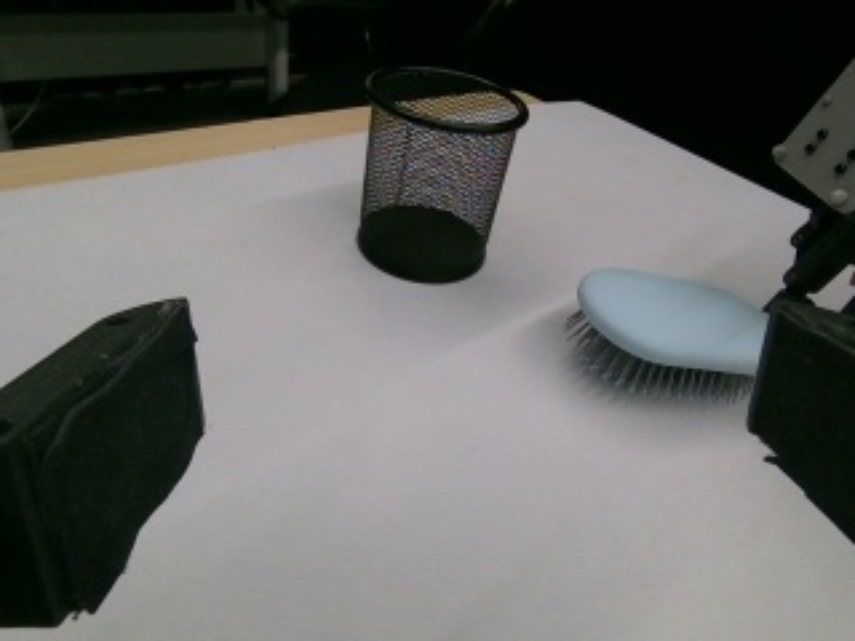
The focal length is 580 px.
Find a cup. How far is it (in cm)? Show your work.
Position in the image: (439, 220)
Edges: (437, 282), (449, 69)
Span in pixels = sqrt((449 - 437)^2 + (282 - 69)^2) = 213 px
Real span ≈ 12.9 cm
Distance from the camera = focal length * real span / span in pixels = 580 * 12.9 / 213 = 35.1 cm
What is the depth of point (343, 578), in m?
0.202
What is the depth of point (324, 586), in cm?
19.8
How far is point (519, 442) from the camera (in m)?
0.263
